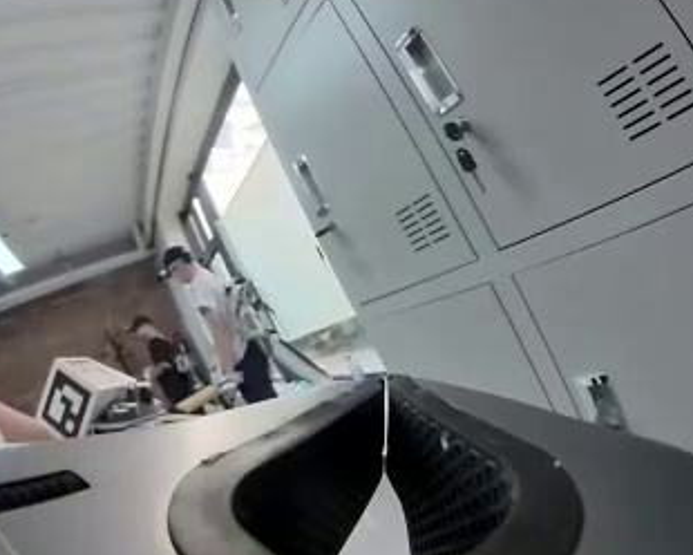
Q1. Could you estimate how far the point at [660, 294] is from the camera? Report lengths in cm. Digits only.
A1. 22.9

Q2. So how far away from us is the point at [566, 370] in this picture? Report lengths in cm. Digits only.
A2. 33.2

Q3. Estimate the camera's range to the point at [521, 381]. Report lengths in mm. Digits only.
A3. 385

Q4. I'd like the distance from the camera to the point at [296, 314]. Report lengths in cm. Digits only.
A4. 259.2

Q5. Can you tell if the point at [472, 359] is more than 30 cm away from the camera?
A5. Yes.

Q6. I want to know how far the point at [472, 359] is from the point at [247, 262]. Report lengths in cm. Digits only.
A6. 271.7

